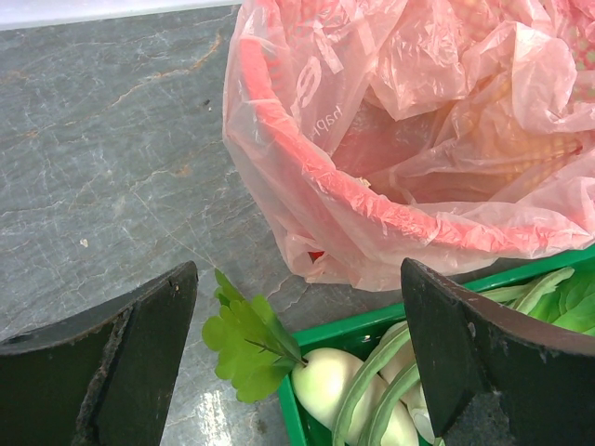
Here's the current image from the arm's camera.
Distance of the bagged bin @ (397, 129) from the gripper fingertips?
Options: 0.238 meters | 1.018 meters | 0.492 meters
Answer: 0.238 meters
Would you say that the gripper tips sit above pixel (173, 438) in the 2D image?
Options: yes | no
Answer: yes
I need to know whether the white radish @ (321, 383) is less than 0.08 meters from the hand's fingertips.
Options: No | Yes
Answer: No
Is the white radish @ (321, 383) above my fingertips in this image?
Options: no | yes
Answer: no
